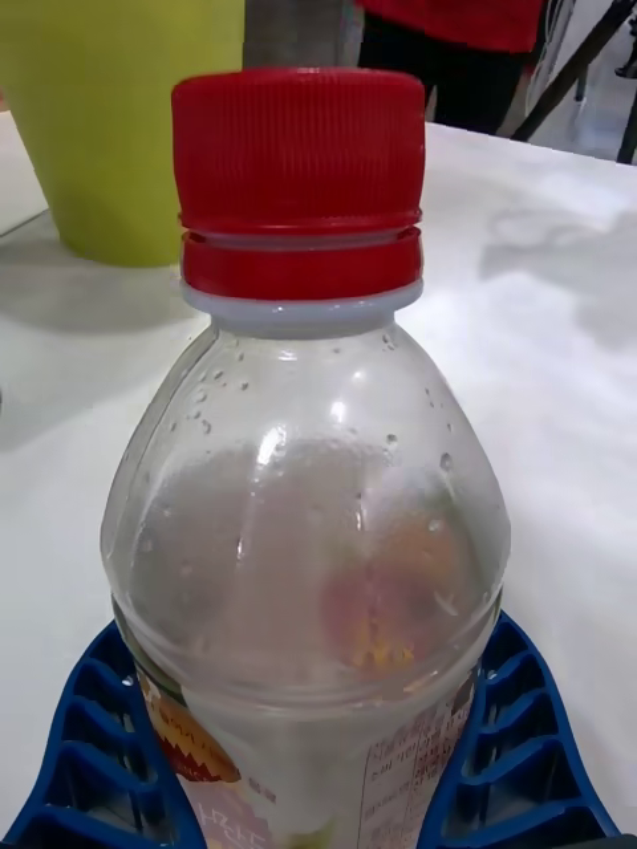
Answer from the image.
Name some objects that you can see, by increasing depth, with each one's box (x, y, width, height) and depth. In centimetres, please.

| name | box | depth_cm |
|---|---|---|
| yellow-green bucket | [0, 0, 244, 267] | 33.0 |
| black tripod | [511, 0, 126, 164] | 114.5 |

